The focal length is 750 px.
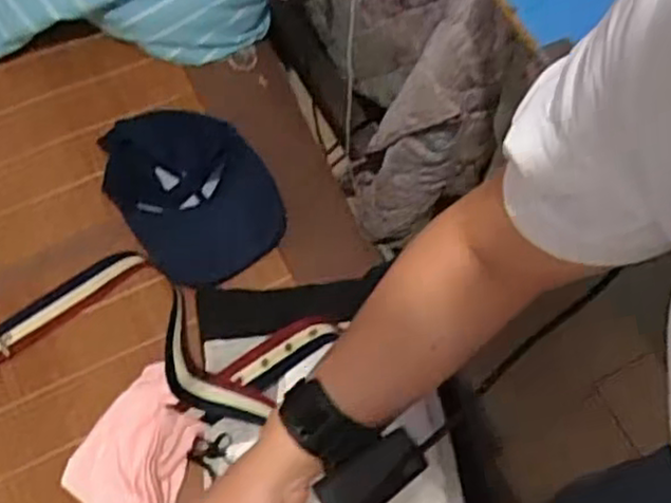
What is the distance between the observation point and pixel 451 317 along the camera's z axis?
0.45 meters

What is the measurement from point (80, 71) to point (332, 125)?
2.203ft

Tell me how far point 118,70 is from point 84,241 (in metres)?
0.25

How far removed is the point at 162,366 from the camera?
79.4cm

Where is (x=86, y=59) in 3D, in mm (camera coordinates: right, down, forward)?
(-320, -246, 942)

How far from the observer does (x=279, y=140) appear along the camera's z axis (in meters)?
1.09

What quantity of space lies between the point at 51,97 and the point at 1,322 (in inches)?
11.70

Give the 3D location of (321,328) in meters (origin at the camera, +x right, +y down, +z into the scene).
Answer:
(-0.014, 0.076, 0.745)

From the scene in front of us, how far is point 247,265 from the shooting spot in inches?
34.57

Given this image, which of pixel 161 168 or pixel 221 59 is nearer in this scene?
pixel 161 168

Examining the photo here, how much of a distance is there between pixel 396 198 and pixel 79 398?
0.52 meters

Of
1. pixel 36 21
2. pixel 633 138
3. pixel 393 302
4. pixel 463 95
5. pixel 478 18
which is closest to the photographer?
pixel 633 138

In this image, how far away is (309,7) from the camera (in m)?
1.23

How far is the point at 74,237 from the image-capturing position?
0.84 meters

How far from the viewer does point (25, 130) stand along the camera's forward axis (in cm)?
90.8

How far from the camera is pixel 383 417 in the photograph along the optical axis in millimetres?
488

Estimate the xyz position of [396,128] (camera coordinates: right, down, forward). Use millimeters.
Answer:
(76, -154, 939)

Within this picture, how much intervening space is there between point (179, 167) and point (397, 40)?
1.167ft

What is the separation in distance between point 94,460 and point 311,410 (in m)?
0.37

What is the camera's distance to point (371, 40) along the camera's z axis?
1.07m

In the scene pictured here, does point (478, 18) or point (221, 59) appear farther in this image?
point (221, 59)

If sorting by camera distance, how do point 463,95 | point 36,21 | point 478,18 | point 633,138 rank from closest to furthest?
point 633,138 < point 478,18 < point 463,95 < point 36,21

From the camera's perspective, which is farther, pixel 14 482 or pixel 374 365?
pixel 14 482
